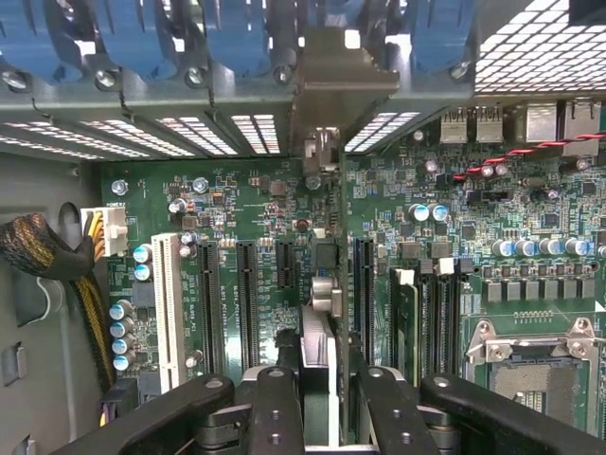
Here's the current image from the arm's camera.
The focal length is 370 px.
Operator: How far is the surface at (92,178) from the surface at (127,166)?
Robot: 0.020m
Operator: Along the viewing direction, how far away is the surface at (263,165)?
Robot: 0.196m
Operator: What's the distance from my viewpoint to the surface at (592,356)?
Robot: 0.208m
Operator: How far back from the lens is the surface at (54,163)?
Robot: 0.167m
Operator: How far does the surface at (252,300) lie from the point of view of this shot?
Robot: 0.201m
Operator: Distance from camera to the surface at (92,178): does it exceed 0.3m? Answer yes or no.
Robot: No
Operator: Guess how far the surface at (127,166) is from the lens.
Robot: 0.194m
Operator: Along the viewing direction, how far away is the surface at (360,269)?
Robot: 0.198m
